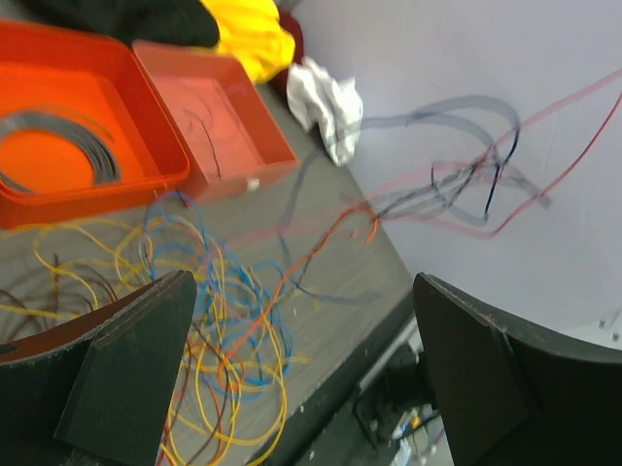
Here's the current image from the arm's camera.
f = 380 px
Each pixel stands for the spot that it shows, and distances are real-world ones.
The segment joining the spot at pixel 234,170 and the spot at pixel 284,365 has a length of 283 millimetres.
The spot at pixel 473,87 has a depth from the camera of 699 millimetres.
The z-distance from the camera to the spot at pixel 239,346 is 436 millimetres.
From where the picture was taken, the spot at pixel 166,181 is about 399 millimetres away.
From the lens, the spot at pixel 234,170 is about 561 millimetres away.
